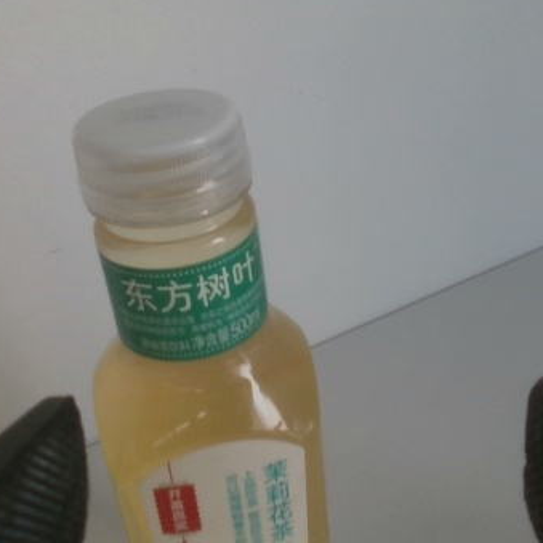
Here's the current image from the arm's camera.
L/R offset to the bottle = 2.3 cm left
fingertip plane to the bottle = 5.4 cm
